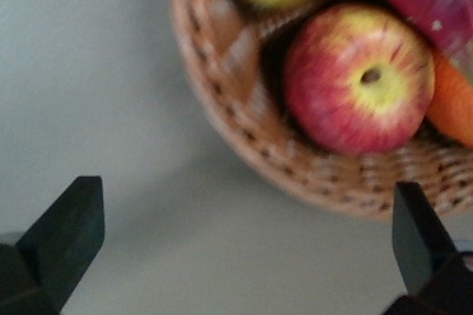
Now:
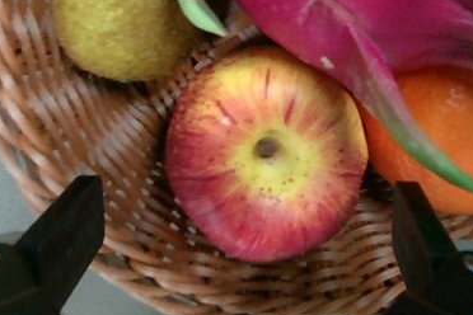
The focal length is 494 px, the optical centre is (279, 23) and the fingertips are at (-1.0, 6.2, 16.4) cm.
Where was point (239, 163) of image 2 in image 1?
[354, 82]
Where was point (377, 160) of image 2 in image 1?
[435, 100]
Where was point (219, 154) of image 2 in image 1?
[343, 73]
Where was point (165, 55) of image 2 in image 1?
out of view
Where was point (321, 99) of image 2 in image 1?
[417, 49]
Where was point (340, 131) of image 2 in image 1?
[424, 74]
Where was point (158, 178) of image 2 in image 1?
[262, 79]
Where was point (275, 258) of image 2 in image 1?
[359, 153]
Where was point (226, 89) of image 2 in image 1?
[356, 29]
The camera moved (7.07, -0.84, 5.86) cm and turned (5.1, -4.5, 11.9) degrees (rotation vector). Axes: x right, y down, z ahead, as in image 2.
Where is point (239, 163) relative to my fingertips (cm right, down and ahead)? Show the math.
In image 1: (354, 82)
Lens distortion: small
Corrected for the turn = (354, 82) rotated by (-5.1, 4.5, -11.9) degrees = (411, 107)
Disparity in x = 411 − 239 = 172 px
Pixels from centre = 411 − 279 = 132 px
Depth = (focal length × move right − pixels from centre × move ahead) / disparity = (494 × 7.07 − 132 × 5.86) / 172 = (3492.58 − 773.52) / 172 = 2719.06 / 172 = 15.8 cm
Right of the camera = (x − centre x) × depth / focal length = (239 − 279) × 15.8 / 494 = -1.3 cm
Down from the camera = (y − centre y) × depth / focal length = (163 − 23) × 15.8 / 494 = 4.5 cm
Offset = (right, down, depth) − fingertips = (-1.3, 4.5, 15.8) − (-1.0, 6.2, 16.4) = (-0.3, -1.7, -0.6) cm
Is that point where the fingertips would close? maybe
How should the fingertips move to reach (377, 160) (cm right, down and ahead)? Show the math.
In image 1: (435, 100)
Lens distortion: small
Corrected for the turn = (435, 100) rotated by (-5.1, 4.5, -11.9) degrees = (499, 109)
Disparity in x = 499 − 377 = 122 px
Pixels from centre = 499 − 279 = 220 px
Depth = (focal length × move right − pixels from centre × move ahead) / disparity = (494 × 7.07 − 220 × 5.86) / 122 = (3492.58 − 1289.2) / 122 = 2203.38 / 122 = 18.1 cm
Right of the camera = (x − centre x) × depth / focal length = (377 − 279) × 18.1 / 494 = 3.6 cm
Down from the camera = (y − centre y) × depth / focal length = (160 − 23) × 18.1 / 494 = 5.0 cm
Offset = (right, down, depth) − fingertips = (3.6, 5.0, 18.1) − (-1.0, 6.2, 16.4) = (4.6, -1.2, 1.7) cm
Is that point where the fingertips would close? no
